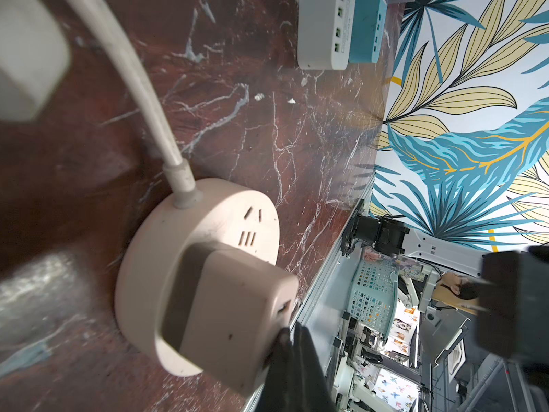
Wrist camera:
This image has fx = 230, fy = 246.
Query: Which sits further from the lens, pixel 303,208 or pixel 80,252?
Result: pixel 303,208
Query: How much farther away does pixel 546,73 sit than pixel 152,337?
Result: 0.423 m
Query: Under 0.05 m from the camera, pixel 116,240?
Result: no
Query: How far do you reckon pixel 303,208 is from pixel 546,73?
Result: 0.757 m
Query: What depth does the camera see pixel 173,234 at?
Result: 0.102 m
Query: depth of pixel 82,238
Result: 0.094 m
